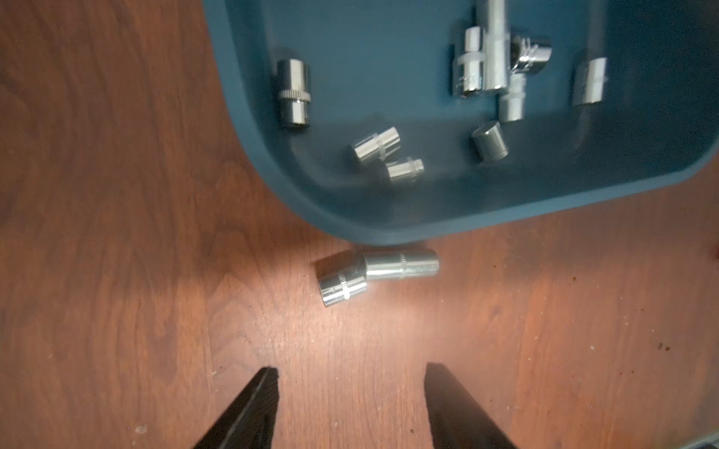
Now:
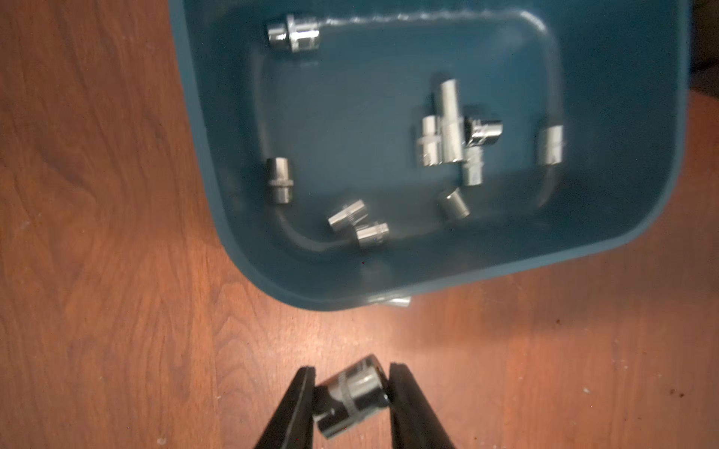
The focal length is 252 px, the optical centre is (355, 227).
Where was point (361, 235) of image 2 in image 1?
[392, 172]
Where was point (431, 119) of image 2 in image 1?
[476, 31]
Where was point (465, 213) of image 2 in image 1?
[504, 153]
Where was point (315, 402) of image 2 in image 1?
on the gripper
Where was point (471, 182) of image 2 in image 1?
[510, 117]
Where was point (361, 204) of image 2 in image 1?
[394, 134]
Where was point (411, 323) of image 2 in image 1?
[434, 282]
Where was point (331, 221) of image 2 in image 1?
[359, 153]
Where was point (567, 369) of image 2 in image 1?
[578, 327]
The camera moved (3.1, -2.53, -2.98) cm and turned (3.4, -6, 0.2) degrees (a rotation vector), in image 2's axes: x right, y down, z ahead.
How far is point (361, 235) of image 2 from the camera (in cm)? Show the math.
Same point in image 1: (392, 172)
Lens distortion: small
Corrected for the turn = (392, 172) rotated by (-3.4, 6, -0.2) degrees = (419, 186)
Parallax in x = 419 - 361 = 58 px
Pixels from centre = 419 - 355 = 64 px
Depth = (focal length * move right - pixels from centre * move ahead) / parallax = (252 * 3.1 - 64 * (-2.98)) / 58 = (781.2 - (-190.72)) / 58 = 971.92 / 58 = 16.8 cm
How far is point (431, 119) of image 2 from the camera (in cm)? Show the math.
Same point in image 1: (476, 31)
Lens distortion: small, but non-square pixels can throw off triangulation
Depth: about 16.8 cm
